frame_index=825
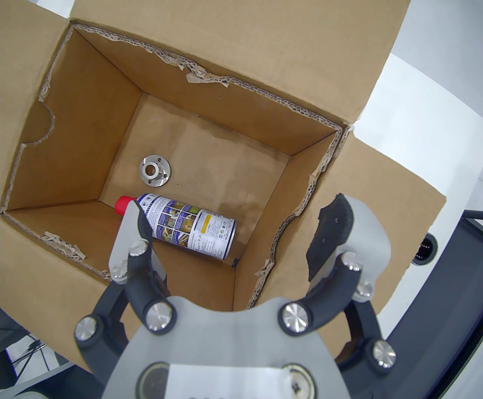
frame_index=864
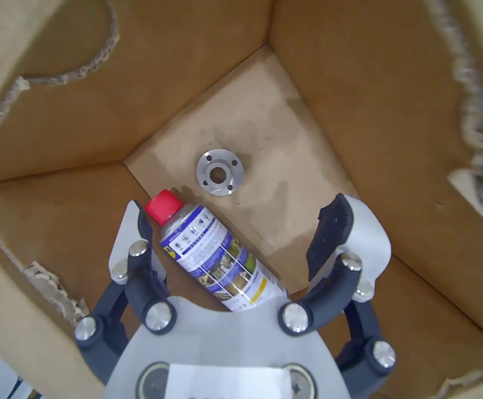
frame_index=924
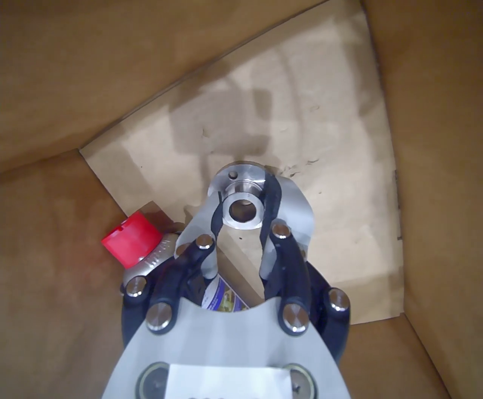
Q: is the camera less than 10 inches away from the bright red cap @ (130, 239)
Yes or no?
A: Yes
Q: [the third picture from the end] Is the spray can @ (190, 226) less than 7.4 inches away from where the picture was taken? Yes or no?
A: No
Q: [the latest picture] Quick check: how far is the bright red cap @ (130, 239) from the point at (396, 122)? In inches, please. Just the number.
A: 7.2
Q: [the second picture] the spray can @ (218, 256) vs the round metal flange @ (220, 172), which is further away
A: round metal flange
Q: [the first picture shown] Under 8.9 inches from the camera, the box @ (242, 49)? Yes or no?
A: Yes
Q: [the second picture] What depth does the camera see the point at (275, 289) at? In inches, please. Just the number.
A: 7.9
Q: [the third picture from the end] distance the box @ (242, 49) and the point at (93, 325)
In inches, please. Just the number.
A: 7.9
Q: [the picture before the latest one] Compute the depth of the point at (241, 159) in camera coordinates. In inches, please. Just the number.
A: 8.4
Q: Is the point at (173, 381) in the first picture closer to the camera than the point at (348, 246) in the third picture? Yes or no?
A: Yes
